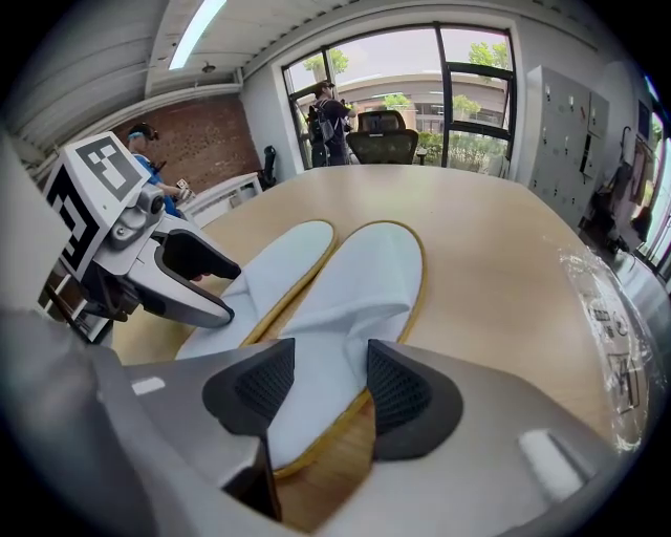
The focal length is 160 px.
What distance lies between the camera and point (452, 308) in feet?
0.367

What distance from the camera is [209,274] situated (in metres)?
0.174

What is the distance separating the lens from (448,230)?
203 millimetres

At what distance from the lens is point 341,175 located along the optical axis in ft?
1.807

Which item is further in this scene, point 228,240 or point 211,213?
point 211,213

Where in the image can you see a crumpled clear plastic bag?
(611, 337)

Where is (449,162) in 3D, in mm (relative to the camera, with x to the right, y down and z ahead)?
(1656, -1442, 1743)

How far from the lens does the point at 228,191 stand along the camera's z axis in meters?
1.226

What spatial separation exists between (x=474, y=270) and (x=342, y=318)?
15.7 cm

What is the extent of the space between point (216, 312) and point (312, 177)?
0.612 metres

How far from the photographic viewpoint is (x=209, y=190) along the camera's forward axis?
1.283 meters

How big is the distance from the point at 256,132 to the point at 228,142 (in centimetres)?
63.8

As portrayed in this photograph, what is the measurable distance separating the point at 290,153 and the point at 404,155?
2520 millimetres

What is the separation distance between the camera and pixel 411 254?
135 mm

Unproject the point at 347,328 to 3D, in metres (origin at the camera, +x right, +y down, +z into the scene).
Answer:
(0.009, 0.048, 0.107)

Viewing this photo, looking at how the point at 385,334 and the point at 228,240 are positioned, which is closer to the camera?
the point at 385,334

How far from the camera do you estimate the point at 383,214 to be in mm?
266

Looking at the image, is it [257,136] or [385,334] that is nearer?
[385,334]
